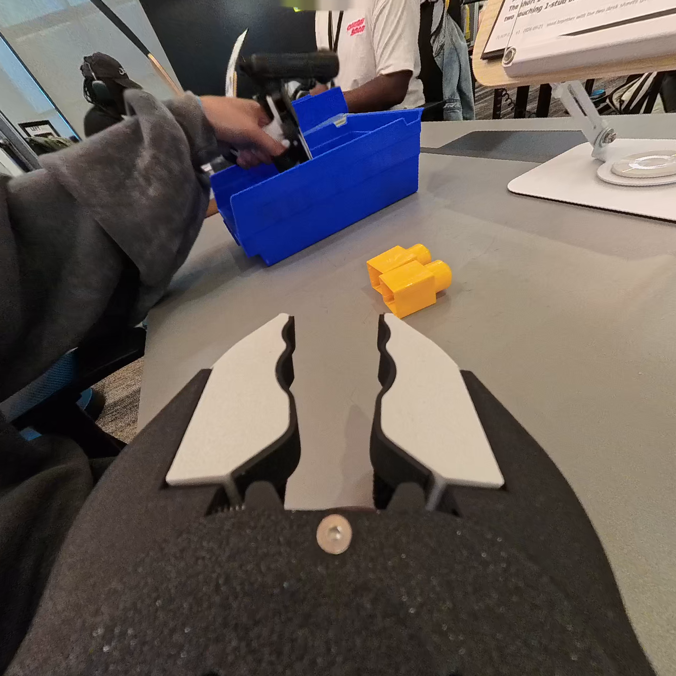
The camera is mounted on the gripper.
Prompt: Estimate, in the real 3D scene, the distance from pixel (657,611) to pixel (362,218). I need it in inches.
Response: 17.2 in

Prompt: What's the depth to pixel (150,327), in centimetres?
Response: 37.6 cm

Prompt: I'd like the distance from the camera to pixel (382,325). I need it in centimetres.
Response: 12.1 cm

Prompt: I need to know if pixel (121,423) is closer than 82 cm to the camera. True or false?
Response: false

